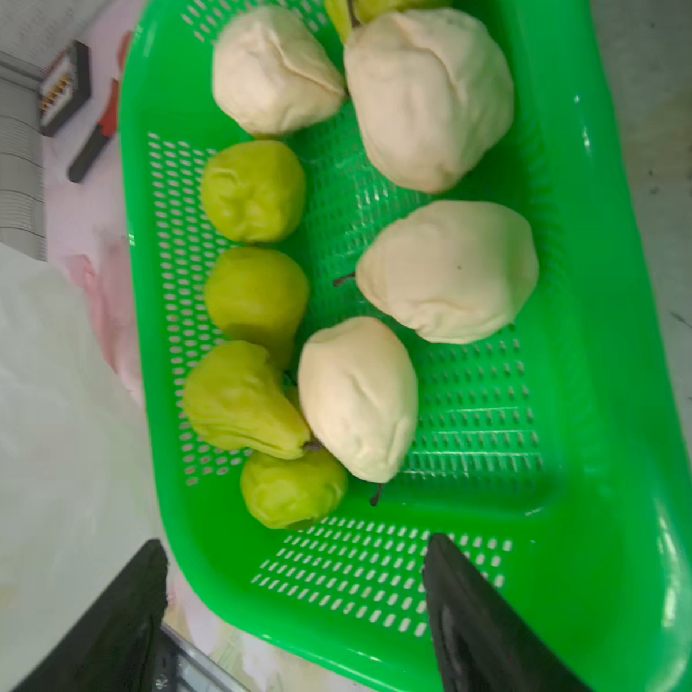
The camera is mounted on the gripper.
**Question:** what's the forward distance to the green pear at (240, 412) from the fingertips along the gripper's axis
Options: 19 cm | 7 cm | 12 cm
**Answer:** 12 cm

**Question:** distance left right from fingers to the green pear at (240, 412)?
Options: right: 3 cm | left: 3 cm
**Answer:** left: 3 cm

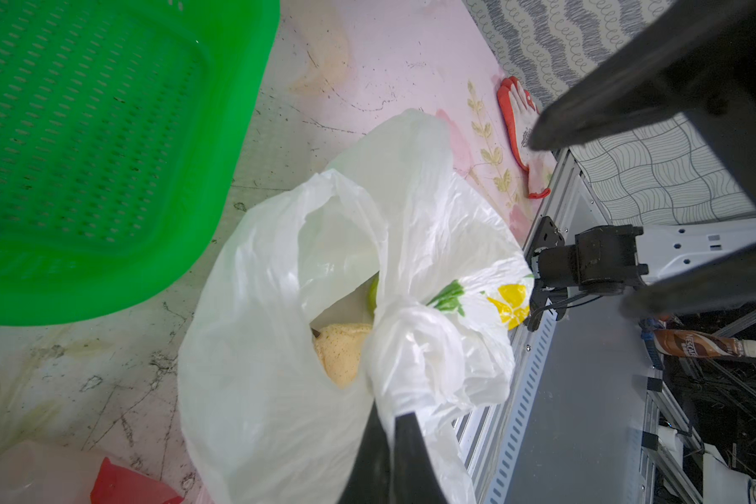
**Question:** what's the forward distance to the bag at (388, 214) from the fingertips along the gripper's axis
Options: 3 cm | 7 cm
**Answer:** 7 cm

